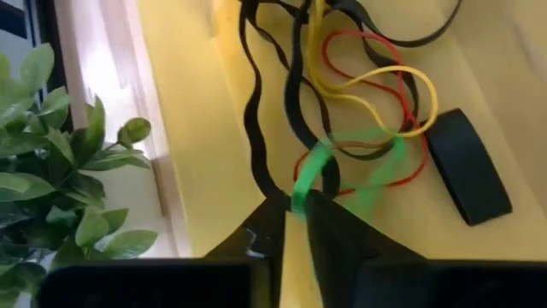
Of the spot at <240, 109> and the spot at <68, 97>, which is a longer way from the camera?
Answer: spot at <240, 109>
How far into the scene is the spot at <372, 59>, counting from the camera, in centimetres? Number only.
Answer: 16.0
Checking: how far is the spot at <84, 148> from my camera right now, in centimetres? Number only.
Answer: 13.7
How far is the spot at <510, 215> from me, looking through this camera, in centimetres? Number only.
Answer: 13.5
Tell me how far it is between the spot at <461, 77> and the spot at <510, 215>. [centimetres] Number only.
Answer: 7.4
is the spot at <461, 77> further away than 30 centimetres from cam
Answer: no
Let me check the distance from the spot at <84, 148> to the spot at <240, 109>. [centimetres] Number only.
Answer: 9.8
